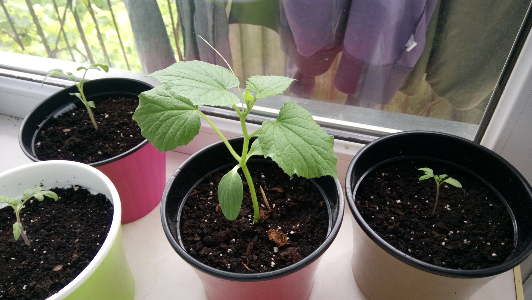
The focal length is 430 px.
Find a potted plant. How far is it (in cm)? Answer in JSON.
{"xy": [101, 141], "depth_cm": 47.3}
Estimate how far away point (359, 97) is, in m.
0.483
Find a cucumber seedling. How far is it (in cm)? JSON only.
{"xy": [272, 141], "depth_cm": 30.5}
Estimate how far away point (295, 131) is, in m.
0.315
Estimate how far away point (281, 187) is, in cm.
43.0
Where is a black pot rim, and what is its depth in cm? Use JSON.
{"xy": [245, 276], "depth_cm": 32.1}
